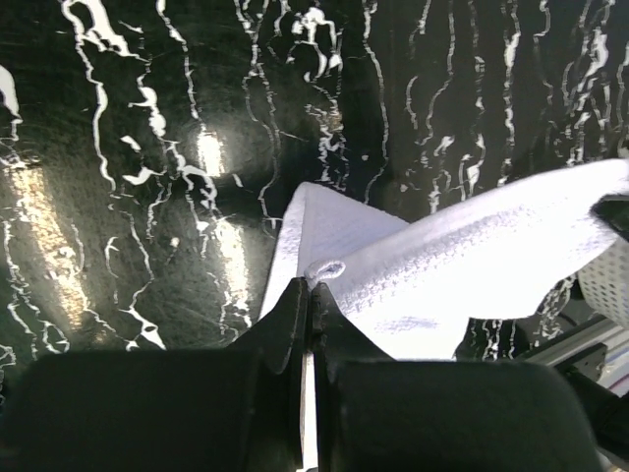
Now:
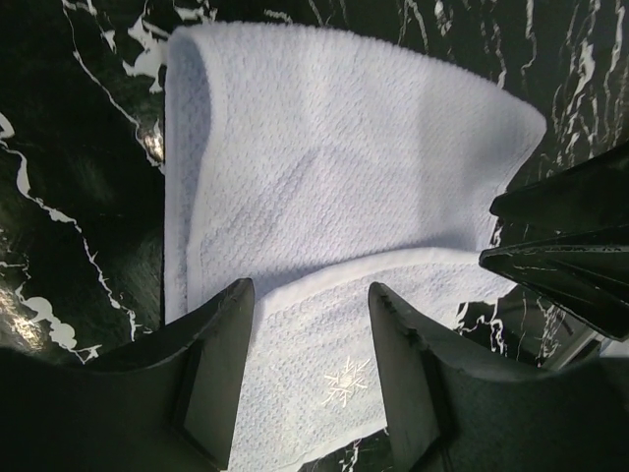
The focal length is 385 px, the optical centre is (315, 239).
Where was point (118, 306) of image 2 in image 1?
[198, 116]
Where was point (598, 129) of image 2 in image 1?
[610, 116]
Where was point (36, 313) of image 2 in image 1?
[148, 99]
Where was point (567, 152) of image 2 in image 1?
[577, 128]
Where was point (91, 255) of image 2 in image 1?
[190, 70]
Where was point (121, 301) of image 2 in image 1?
[201, 113]
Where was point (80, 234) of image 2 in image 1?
[187, 53]
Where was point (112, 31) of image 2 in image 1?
out of view
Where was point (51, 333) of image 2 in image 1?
[153, 119]
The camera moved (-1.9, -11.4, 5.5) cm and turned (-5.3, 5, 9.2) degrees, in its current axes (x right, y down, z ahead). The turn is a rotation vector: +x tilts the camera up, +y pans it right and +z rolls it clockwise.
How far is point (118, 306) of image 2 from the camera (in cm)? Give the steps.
Match in image 1: (198, 116)
Lens distortion: small
With the camera's turn undone = (198, 116) rotated by (5.3, -5, -9.2) degrees = (133, 95)
Parallax in y = 95 − 306 = -211 px
Pixels from centre = 95 − 239 = -144 px
Depth = (focal length × move down − pixels from centre × move ahead) ÷ parallax = (385 × (-11.4) − (-144) × 5.5) ÷ (-211) = (-4389 − (-792)) ÷ (-211) = -3597 ÷ (-211) = 17.0 cm
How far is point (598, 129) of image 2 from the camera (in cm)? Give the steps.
Match in image 1: (610, 116)
Lens distortion: small
With the camera's turn undone = (610, 116) rotated by (5.3, -5, -9.2) degrees = (545, 41)
Parallax in y = 41 − 129 = -88 px
Pixels from centre = 41 − 239 = -198 px
Depth = (focal length × move down − pixels from centre × move ahead) ÷ parallax = (385 × (-11.4) − (-198) × 5.5) ÷ (-88) = (-4389 − (-1089)) ÷ (-88) = -3300 ÷ (-88) = 37.5 cm
